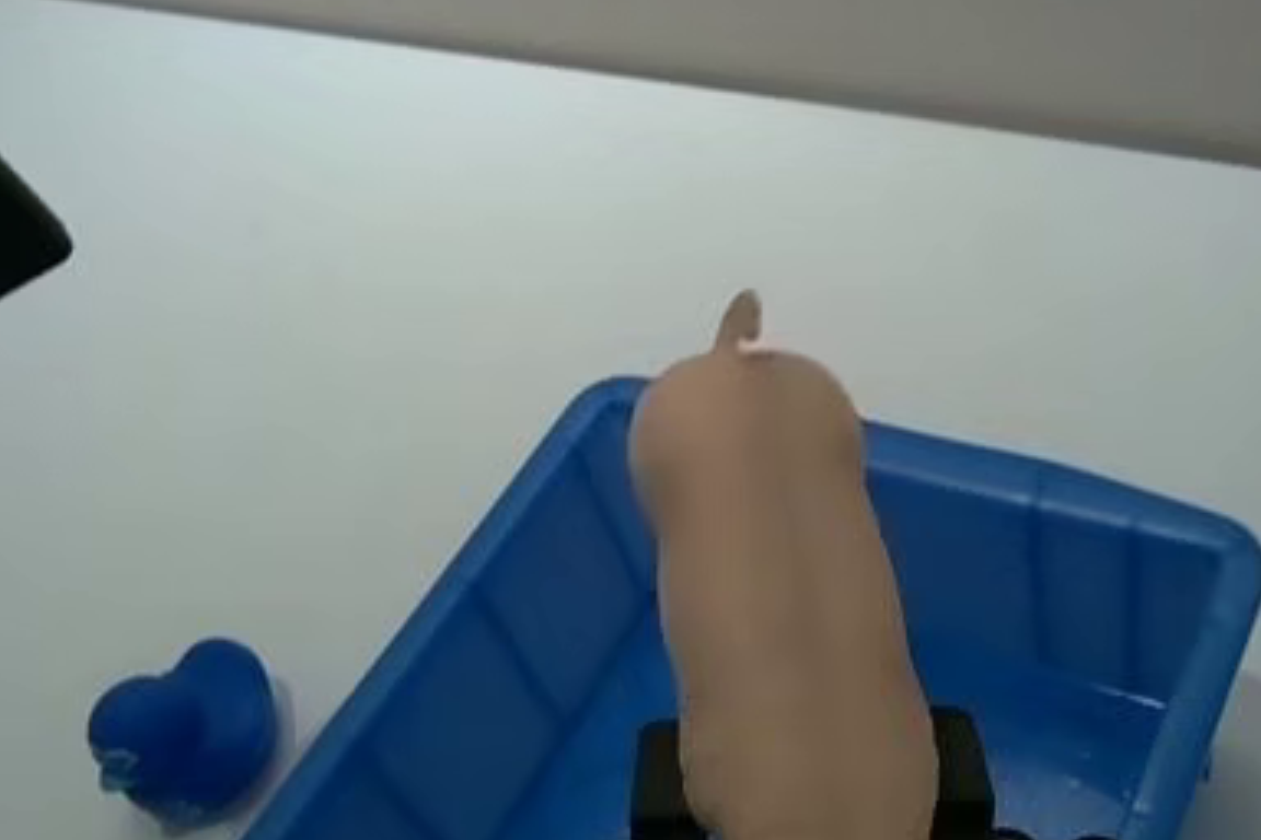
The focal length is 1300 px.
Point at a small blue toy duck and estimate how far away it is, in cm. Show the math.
Pixel: (185, 730)
Endpoints: (158, 674), (228, 815)
Span in the image = √((228 − 158)² + (815 − 674)²) = 157 px
Physical span ≈ 4.5 cm
Depth = focal length × physical span ÷ span in the image = 1300 × 4.5 ÷ 157 = 37.3 cm
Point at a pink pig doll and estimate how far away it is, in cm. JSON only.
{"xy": [776, 598], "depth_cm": 15.1}
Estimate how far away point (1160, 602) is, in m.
0.29
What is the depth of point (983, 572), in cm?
32.1
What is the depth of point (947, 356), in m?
0.43
